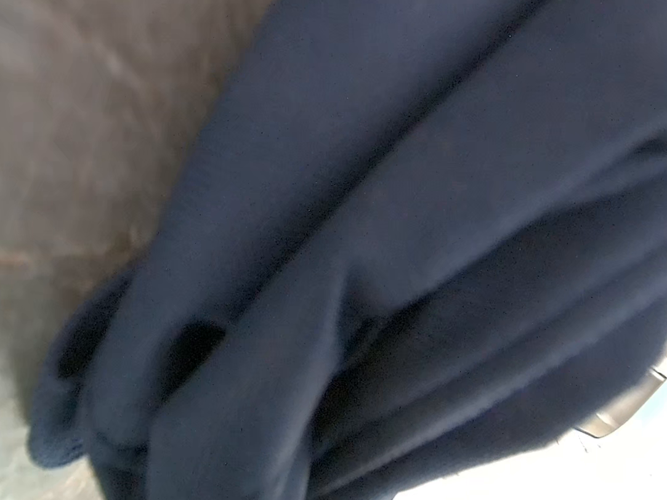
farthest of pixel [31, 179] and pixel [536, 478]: pixel [536, 478]
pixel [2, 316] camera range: 44 millimeters
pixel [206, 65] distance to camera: 47 millimeters
